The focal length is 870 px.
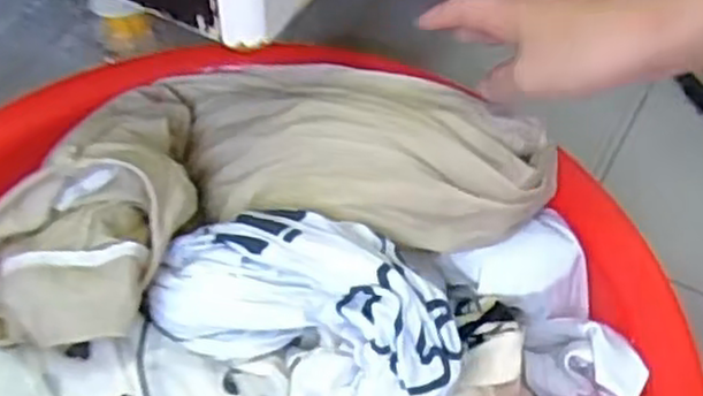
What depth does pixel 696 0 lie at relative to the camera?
15.31 inches

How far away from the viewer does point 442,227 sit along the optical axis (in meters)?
0.501

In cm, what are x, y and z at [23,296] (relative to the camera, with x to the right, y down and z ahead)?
(-16.6, 5.0, 43.5)

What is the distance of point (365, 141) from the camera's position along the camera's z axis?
0.507 metres

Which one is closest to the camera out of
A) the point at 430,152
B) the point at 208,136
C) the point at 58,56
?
the point at 430,152

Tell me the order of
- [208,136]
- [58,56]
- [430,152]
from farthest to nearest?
[58,56] > [208,136] > [430,152]

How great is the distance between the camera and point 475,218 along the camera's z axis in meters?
0.500

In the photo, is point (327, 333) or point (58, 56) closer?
point (327, 333)

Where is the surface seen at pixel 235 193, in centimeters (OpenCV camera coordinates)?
(-7.0, -0.2, 52.3)

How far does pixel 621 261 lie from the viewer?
1.739 ft

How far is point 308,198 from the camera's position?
1.634 feet

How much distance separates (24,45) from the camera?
87.4 cm

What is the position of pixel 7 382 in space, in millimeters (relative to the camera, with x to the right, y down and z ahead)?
(-191, 103, 478)

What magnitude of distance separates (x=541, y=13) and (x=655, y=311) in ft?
0.646

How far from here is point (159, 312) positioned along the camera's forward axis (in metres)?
0.472

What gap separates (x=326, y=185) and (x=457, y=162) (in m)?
0.077

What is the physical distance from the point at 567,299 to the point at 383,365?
14.9 cm

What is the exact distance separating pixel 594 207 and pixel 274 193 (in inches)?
7.87

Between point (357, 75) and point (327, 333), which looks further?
point (357, 75)

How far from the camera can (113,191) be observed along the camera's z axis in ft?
1.585

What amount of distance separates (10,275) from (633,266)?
356 millimetres

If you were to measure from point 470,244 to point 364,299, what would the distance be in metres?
0.100

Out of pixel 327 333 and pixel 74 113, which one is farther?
pixel 74 113
